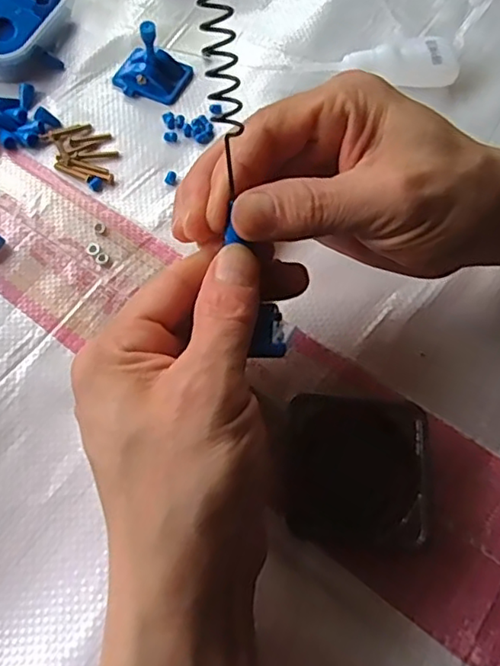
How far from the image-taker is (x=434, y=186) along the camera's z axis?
0.720 ft

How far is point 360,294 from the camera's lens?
314 mm

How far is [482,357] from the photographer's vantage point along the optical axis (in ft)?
1.00

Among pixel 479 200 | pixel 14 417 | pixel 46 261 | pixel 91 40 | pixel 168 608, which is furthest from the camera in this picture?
pixel 91 40

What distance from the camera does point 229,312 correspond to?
212 millimetres

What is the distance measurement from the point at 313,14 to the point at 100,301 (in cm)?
25.1

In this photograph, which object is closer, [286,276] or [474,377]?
[286,276]

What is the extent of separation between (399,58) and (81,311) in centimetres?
24.0

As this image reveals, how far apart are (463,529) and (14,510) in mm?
184

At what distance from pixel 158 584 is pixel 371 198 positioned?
141mm

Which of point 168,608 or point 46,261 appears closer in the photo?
point 168,608

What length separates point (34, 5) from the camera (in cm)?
35.5

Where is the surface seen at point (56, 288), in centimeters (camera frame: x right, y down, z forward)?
(-10.1, -2.4, 30.8)

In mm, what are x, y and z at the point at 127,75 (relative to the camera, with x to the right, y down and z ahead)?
(-78, -165, 362)

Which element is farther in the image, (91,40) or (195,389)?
(91,40)

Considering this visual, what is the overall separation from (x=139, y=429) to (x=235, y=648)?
0.07 meters

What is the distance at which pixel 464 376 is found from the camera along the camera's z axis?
0.983ft

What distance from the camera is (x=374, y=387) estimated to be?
29.3 centimetres

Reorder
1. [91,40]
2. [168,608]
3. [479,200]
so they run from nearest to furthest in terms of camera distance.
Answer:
[168,608]
[479,200]
[91,40]

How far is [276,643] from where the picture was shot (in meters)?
0.26

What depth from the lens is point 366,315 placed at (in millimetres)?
309

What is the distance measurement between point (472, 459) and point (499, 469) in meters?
0.01

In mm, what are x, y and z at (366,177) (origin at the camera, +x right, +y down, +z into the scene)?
(42, -57, 219)
